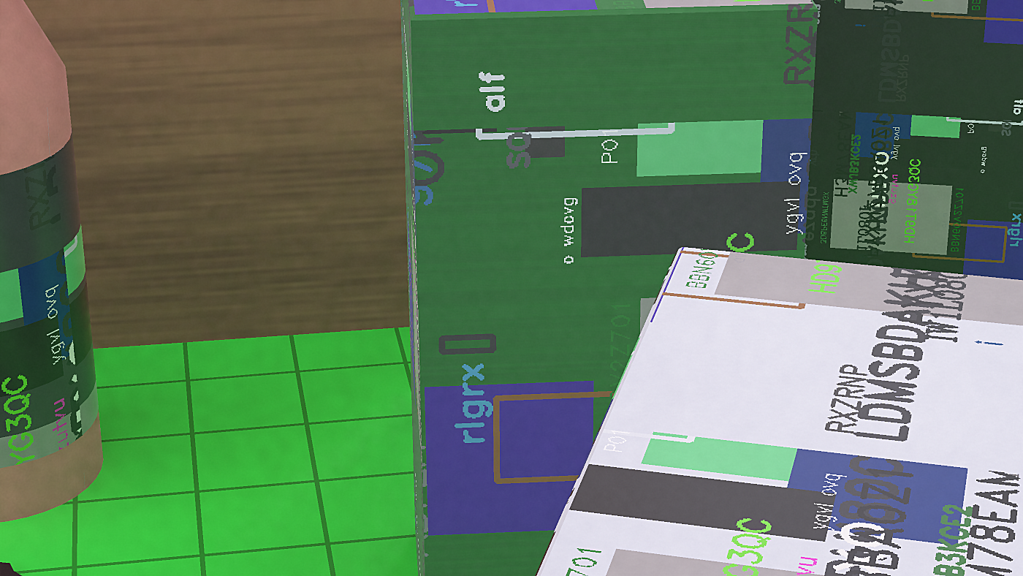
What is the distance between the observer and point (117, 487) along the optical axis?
0.56m

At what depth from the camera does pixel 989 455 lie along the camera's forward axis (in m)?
0.24

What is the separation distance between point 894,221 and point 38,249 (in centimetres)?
22.0

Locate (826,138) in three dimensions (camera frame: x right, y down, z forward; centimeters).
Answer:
(8.1, -3.9, 58.5)

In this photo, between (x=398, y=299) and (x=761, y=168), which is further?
(x=398, y=299)

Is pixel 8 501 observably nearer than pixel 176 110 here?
Yes

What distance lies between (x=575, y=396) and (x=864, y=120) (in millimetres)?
188

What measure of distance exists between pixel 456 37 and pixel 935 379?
160mm

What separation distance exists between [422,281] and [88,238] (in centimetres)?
23.0

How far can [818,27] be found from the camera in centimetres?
57.3

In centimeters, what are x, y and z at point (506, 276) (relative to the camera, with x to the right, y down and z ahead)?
(-0.1, -0.2, 41.2)

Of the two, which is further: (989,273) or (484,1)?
(989,273)

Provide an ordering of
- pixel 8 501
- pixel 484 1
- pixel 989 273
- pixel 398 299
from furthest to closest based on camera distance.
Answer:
pixel 398 299
pixel 989 273
pixel 8 501
pixel 484 1

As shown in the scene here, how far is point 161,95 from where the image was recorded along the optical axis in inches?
23.73

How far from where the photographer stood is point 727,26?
394mm

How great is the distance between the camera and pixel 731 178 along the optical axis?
15.99 inches

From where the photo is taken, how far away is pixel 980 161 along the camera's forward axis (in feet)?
1.91

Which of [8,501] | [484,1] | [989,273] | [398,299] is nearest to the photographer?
[484,1]

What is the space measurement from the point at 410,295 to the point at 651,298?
0.09 m

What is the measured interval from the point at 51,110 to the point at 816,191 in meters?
0.20

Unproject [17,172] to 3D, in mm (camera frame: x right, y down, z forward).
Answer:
(-112, -26, 516)

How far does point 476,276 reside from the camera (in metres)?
0.41

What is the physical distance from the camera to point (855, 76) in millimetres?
577
